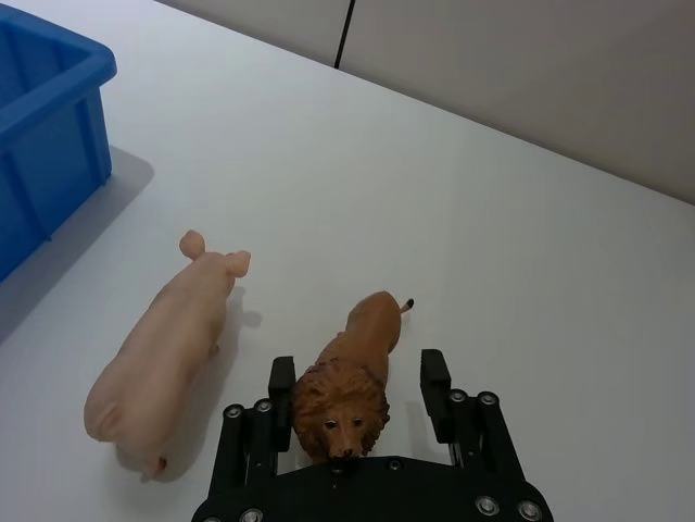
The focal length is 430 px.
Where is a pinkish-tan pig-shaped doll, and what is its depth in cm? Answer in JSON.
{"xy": [136, 401], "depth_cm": 13.2}
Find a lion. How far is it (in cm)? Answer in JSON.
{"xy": [339, 401], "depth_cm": 13.8}
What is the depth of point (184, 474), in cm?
16.2
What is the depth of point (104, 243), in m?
0.219
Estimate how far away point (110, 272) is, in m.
0.210
